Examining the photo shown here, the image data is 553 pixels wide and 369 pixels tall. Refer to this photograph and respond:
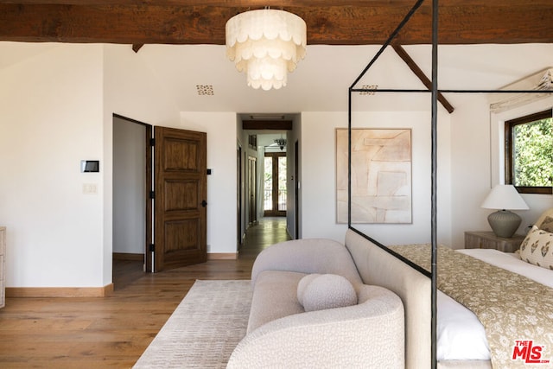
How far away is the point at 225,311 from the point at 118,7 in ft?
9.74

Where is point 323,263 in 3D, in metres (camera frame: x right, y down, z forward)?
(0.37, 0.62, 2.72)

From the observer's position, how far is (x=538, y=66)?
3.81 m

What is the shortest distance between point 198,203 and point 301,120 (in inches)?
82.8

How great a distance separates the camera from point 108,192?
388 centimetres

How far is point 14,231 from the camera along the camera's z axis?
12.2ft

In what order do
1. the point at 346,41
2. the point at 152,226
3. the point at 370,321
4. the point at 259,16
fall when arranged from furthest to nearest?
1. the point at 152,226
2. the point at 346,41
3. the point at 259,16
4. the point at 370,321

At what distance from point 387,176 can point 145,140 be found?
146 inches

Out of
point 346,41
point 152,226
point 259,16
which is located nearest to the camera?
point 259,16

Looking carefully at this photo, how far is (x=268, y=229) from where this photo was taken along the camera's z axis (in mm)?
9328

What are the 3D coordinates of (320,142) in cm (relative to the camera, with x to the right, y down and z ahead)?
(71, -68, 561)

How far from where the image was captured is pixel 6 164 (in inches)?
147

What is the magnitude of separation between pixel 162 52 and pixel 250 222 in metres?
6.38

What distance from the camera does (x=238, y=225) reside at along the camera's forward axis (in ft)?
20.2

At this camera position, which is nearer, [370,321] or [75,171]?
[370,321]

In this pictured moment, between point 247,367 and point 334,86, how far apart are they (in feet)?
14.3

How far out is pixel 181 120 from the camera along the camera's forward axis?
5.58 metres

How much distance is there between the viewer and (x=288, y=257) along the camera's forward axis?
293 centimetres

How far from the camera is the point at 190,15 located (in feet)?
10.4

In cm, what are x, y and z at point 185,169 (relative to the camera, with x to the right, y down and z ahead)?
(-135, -22, 515)

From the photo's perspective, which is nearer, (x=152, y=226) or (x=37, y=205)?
(x=37, y=205)

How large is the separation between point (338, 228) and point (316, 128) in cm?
165

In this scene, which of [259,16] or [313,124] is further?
[313,124]
